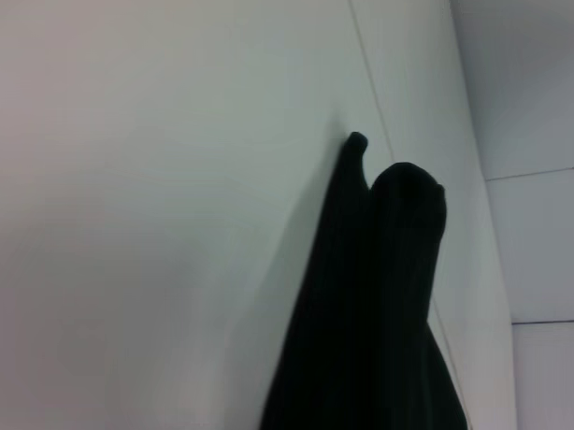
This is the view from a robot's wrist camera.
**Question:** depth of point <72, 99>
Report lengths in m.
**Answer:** 0.133 metres

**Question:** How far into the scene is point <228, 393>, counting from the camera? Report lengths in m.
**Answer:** 0.180 metres

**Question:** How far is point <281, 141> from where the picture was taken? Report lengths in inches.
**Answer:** 9.6 inches

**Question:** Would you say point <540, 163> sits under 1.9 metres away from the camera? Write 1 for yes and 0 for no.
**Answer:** 1

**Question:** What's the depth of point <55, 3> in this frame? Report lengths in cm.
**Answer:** 13.2 centimetres

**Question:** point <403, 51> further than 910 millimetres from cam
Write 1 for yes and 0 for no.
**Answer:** 0

